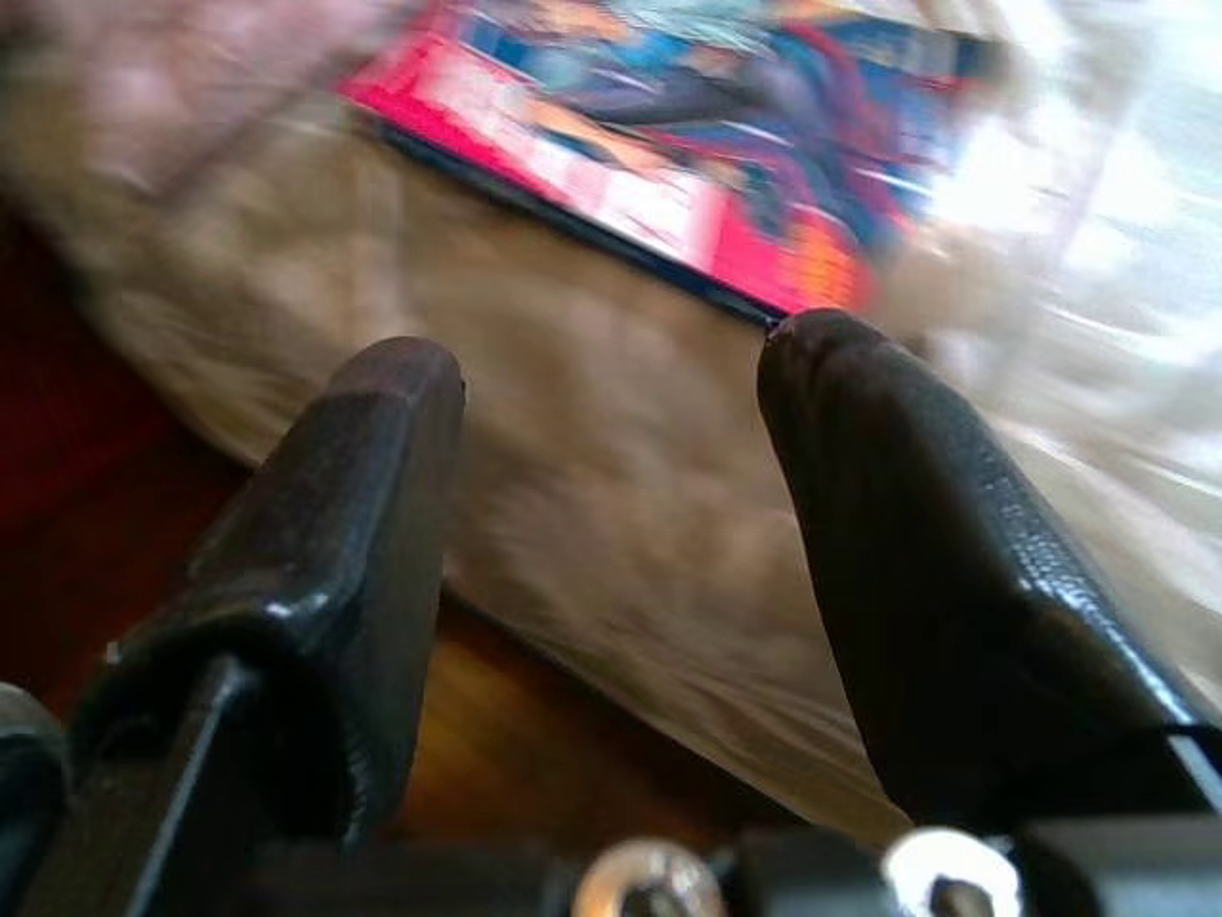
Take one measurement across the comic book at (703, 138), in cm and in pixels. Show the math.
True size ≈ 22.4 cm
Opposite edges: (381, 57), (929, 195)
Size in pixels = sqrt((929 - 381)^2 + (195 - 57)^2) = 565 px
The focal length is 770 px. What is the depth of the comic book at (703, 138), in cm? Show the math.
Depth = focal length * true size / size in pixels = 770 * 22.4 / 565 = 30.5 cm
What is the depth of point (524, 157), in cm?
28.5
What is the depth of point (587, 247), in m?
0.278
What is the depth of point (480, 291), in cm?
28.6
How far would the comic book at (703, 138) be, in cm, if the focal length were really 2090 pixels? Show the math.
Depth = focal length * true size / size in pixels = 2090 * 22.4 / 565 = 82.9 cm
